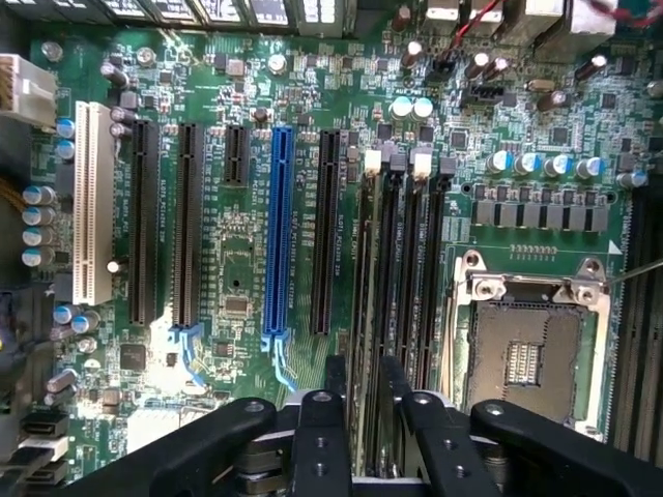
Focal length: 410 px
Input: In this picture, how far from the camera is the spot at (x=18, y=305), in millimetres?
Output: 163 mm
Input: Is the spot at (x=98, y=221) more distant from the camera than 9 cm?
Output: yes
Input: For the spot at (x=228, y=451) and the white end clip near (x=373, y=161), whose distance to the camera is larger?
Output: the white end clip near (x=373, y=161)
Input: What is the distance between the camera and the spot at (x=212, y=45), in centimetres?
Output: 17.8 cm
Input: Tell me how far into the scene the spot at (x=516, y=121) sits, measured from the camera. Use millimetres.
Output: 181 mm
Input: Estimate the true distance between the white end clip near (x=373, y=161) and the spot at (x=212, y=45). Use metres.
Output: 0.089 m
